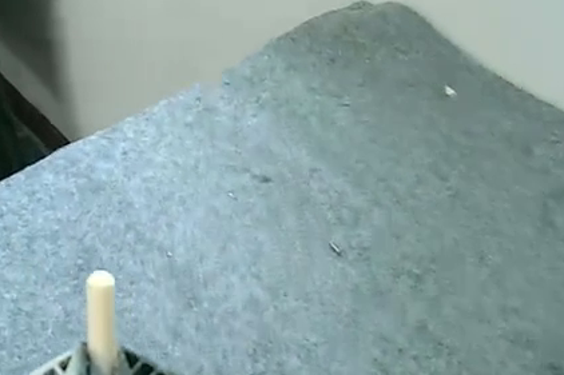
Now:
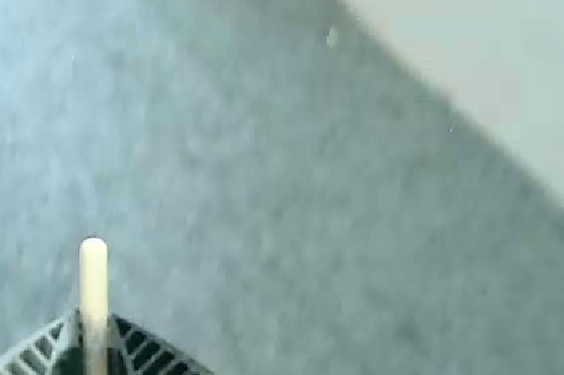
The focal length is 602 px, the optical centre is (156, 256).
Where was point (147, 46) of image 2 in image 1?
[285, 157]
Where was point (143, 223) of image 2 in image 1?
[308, 315]
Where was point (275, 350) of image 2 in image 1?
out of view
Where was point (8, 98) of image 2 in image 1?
[193, 238]
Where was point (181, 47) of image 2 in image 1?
[313, 148]
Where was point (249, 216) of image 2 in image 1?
[394, 289]
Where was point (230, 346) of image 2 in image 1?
out of view
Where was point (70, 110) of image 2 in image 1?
[237, 235]
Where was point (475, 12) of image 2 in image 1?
out of view
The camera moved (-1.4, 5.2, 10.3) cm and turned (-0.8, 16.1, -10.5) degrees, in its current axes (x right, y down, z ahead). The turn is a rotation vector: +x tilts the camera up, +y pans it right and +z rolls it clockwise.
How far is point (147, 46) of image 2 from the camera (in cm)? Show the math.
Match in image 1: (285, 157)
Lens distortion: small
Without the rotation = (285, 157) rotated by (0.8, -16.1, 10.5) degrees = (131, 160)
Disparity in y = 160 - 46 = 114 px
Pixels from centre = 160 - 256 = -96 px
Depth = (focal length · move down - pixels from centre · move ahead) / disparity = (602 · 5.2 - (-96) · 10.3) / 114 = (3130.4 - (-988.8)) / 114 = 4119.2 / 114 = 36.1 cm
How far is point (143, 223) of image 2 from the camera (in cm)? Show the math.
Match in image 1: (308, 315)
Lens distortion: small
Without the rotation = (308, 315) rotated by (0.8, -16.1, 10.5) degrees = (124, 316)
Disparity in y = 316 - 223 = 93 px
Pixels from centre = 316 - 256 = 60 px
Depth = (focal length · move down - pixels from centre · move ahead) / disparity = (602 · 5.2 - 60 · 10.3) / 93 = (3130.4 - 618) / 93 = 2512.4 / 93 = 27.0 cm
